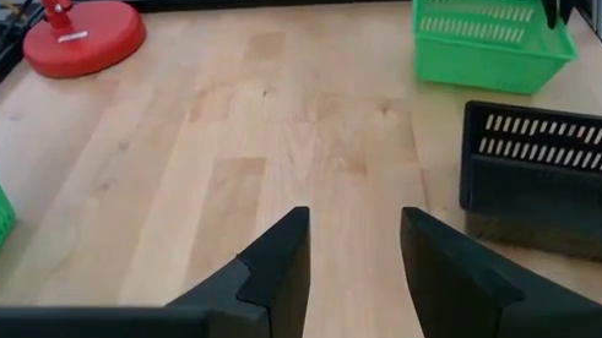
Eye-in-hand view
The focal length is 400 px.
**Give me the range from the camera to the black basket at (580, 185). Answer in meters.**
0.322 meters

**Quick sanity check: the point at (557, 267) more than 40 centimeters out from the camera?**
no

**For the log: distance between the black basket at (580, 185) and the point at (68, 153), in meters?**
0.481 meters

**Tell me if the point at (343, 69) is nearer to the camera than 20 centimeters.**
no

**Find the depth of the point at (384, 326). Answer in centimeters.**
27.1 centimeters

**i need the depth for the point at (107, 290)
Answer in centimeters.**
31.0 centimeters

